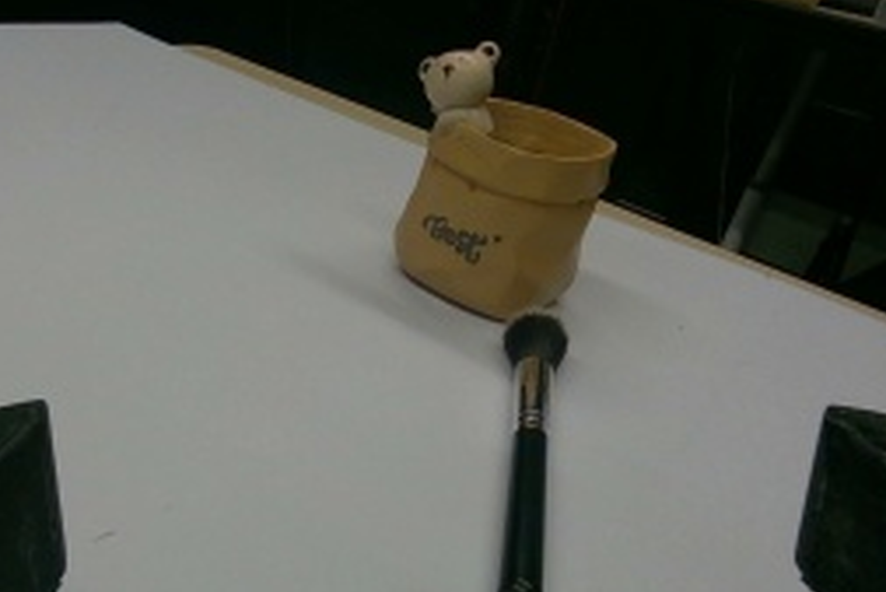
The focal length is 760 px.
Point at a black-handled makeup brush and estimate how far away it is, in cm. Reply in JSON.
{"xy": [527, 488], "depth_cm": 23.0}
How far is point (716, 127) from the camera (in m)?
1.742
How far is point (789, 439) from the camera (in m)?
0.296
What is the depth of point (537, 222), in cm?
31.0
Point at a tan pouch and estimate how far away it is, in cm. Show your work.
Position in the image: (509, 208)
Edges: (421, 177), (579, 236)
Size in the image = √((579 − 421)² + (236 − 177)²) = 169 px
Physical size ≈ 7.2 cm
Distance = focal length × physical size / size in the image = 760 × 7.2 / 169 = 32.4 cm
